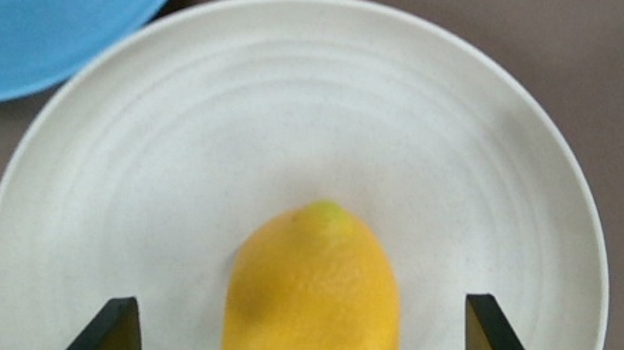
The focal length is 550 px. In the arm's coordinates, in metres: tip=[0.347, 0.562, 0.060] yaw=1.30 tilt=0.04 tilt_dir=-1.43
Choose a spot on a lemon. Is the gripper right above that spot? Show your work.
Lemon: at (312, 300)
Going straight down, the gripper lands at: (307, 285)
Offset right in the image ≈ 0.001 m
Offset up in the image ≈ -0.005 m
Image right, in the arm's axes = (cos(yaw), sin(yaw)) = (cos(1.30), sin(1.30)) = (0.267, 0.964)
Image up, in the arm's axes = (-sin(yaw), cos(yaw)) = (-0.964, 0.267)
Move = offset right · image right + offset up · image up = 0.001 · (0.267, 0.964) + (-0.005) · (-0.964, 0.267) = (0.005, 0.000) m
Target = tip + move = (0.347, 0.562) + (0.005, 0.000) = (0.352, 0.562) m
Length of the move = √(0.005² + 0.000²) = 0.005 m
Lined up (within 0.02 m)? 0.005 < 0.02, so yes
